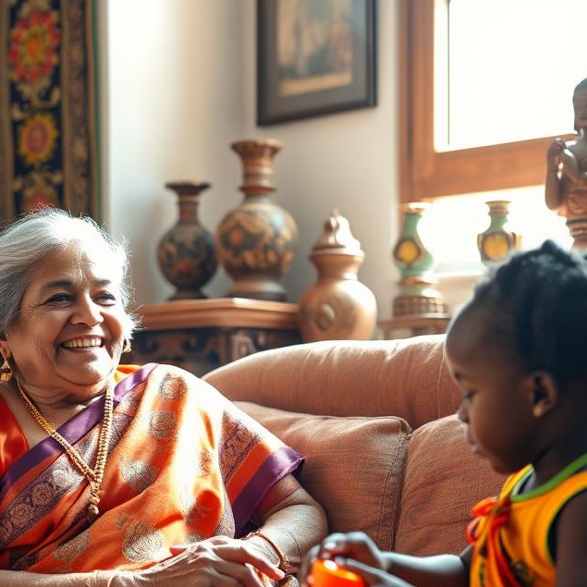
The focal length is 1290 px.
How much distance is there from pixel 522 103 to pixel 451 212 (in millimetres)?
390

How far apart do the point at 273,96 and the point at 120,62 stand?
0.55 metres

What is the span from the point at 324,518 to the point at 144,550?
0.38 metres

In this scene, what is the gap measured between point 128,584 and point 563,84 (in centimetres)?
243

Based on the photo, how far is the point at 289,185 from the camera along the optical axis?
14.2ft

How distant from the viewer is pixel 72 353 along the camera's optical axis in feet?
7.14

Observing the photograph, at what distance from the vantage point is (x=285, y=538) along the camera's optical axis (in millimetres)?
2107

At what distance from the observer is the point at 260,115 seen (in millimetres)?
4449

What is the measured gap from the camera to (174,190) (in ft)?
13.5

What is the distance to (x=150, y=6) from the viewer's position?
428cm

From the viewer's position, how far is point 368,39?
4142 millimetres

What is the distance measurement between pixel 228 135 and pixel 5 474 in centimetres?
261

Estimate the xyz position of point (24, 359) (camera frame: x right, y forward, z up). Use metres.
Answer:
(-0.46, 2.20, -0.11)

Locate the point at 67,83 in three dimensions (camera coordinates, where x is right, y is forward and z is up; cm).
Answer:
(-74, 422, 69)

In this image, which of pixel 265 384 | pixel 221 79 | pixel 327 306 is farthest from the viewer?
pixel 221 79

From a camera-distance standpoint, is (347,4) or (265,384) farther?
(347,4)

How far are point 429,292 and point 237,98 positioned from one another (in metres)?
1.23

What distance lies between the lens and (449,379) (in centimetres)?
240

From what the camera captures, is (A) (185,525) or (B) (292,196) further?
(B) (292,196)

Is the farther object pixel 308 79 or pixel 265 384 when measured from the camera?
pixel 308 79

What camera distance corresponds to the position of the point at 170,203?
14.2ft

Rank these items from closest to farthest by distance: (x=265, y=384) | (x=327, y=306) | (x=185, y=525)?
(x=185, y=525), (x=265, y=384), (x=327, y=306)

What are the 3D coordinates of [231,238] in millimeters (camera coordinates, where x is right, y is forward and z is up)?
(-188, 3913, 168)
